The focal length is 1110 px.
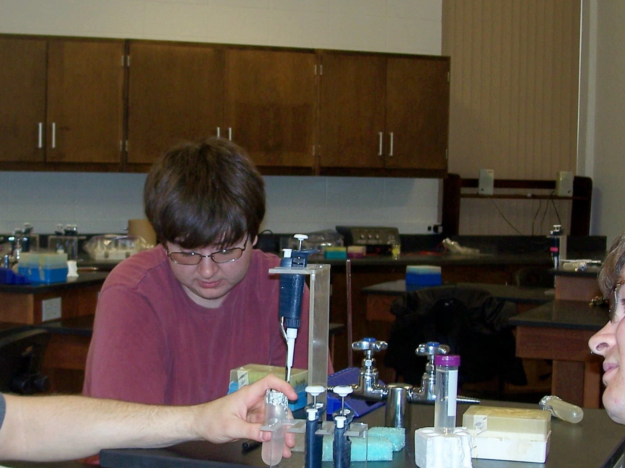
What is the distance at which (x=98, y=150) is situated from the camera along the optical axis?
642 cm

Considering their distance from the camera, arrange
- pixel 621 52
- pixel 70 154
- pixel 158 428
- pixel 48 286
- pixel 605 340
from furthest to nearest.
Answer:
1. pixel 621 52
2. pixel 70 154
3. pixel 48 286
4. pixel 158 428
5. pixel 605 340

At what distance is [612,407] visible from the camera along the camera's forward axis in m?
1.33

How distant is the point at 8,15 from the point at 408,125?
8.62 feet

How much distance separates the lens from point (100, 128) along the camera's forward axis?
642 centimetres

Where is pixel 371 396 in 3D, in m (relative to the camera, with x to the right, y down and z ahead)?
(0.11, 0.31, 2.09)

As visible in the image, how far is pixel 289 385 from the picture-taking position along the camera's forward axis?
6.06 feet

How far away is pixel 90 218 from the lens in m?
6.85

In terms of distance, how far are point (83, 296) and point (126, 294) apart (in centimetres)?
320

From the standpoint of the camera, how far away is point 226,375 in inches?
96.0

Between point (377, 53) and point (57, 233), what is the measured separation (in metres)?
2.34

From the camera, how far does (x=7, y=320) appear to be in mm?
4891

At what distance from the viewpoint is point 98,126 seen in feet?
21.0

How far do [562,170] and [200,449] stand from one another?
22.8 feet

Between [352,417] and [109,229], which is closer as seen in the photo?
[352,417]

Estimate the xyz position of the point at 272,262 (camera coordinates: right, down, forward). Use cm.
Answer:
(-9, 7, 261)

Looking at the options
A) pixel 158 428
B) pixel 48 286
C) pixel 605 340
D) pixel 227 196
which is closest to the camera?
pixel 605 340

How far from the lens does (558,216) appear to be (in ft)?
27.6

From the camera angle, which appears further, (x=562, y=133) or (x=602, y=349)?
(x=562, y=133)

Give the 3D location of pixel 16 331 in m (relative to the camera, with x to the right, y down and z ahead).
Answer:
(-1.12, 0.37, 4.12)

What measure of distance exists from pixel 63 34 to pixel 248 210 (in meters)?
4.71

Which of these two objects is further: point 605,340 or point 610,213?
point 610,213

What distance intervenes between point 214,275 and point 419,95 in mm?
5201
